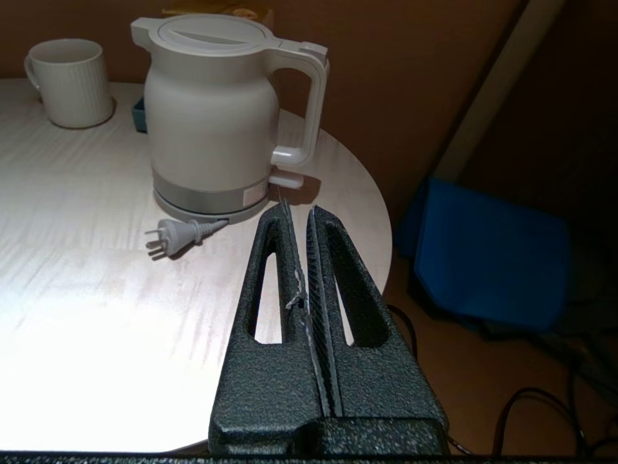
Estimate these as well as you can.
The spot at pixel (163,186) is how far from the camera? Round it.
About 43 centimeters.
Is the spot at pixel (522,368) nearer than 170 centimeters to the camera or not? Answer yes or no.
Yes.
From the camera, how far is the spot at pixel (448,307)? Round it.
About 74 centimeters.
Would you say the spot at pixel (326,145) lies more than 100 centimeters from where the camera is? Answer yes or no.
No.
